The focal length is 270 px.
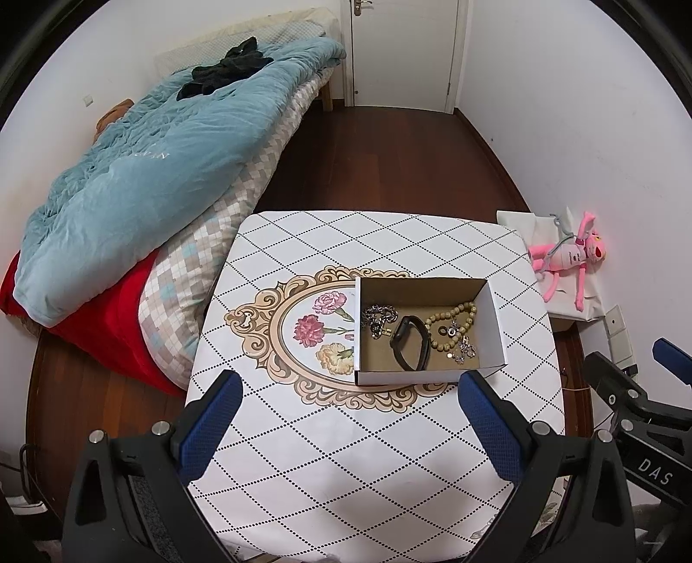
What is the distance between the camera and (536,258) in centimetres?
71.2

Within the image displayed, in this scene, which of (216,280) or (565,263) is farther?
(565,263)

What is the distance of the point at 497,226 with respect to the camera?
46.7 cm

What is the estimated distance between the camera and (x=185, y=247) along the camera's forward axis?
16.60 inches

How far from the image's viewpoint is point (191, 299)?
40.9cm

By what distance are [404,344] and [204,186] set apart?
45.8 centimetres

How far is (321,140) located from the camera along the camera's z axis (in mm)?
1490

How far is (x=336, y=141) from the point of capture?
1.48m

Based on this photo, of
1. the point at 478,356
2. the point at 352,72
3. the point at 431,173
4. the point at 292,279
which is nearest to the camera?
the point at 478,356

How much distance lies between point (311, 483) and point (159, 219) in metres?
0.47

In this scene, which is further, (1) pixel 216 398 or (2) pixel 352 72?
(2) pixel 352 72

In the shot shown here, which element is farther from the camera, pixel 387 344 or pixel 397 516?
pixel 387 344

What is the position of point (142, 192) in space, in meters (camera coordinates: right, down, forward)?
(-0.360, -0.179, 0.336)

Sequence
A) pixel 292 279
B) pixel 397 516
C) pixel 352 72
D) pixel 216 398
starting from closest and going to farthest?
pixel 216 398 < pixel 397 516 < pixel 292 279 < pixel 352 72

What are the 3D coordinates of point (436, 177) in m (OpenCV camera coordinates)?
(0.469, -0.623, 1.269)

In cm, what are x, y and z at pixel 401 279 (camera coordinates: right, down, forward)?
(6.6, -1.8, 32.7)

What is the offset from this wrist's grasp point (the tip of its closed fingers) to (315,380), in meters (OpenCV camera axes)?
(-0.043, 0.077, 0.200)

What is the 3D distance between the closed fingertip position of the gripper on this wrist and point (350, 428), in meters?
0.21

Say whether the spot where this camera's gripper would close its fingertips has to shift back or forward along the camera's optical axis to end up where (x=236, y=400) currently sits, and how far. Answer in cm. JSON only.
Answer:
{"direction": "back", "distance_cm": 3.0}

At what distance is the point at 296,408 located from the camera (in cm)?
31.2

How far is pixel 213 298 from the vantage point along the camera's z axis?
0.40m

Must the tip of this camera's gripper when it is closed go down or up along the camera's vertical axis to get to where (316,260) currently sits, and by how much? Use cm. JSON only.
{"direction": "up", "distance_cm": 8.9}

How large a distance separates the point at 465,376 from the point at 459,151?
5.825 feet

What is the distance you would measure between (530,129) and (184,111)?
5.241 feet

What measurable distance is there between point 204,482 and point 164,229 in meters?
0.41

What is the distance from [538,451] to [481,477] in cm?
29.8

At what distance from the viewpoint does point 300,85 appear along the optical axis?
0.94 metres
